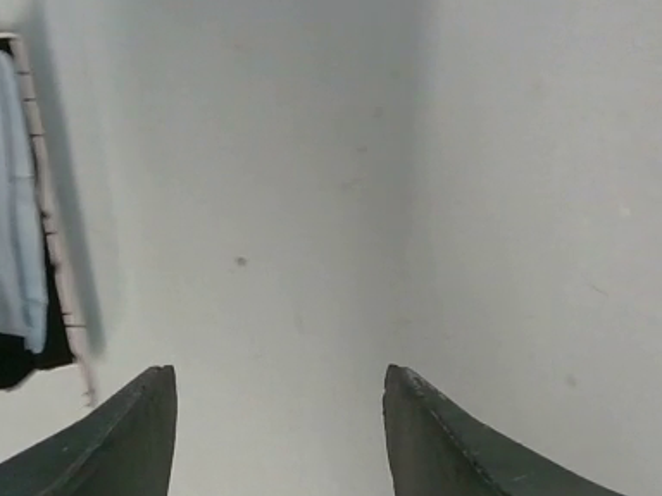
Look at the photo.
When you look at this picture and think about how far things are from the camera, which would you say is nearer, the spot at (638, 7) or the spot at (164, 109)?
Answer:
spot at (638, 7)
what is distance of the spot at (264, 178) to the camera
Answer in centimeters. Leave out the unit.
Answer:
27.1
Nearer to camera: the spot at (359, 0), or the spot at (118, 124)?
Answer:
spot at (359, 0)
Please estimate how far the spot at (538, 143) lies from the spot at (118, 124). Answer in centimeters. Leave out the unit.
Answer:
16.4
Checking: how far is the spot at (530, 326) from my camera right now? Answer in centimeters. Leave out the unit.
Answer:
26.8
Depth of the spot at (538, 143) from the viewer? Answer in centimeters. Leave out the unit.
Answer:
24.4
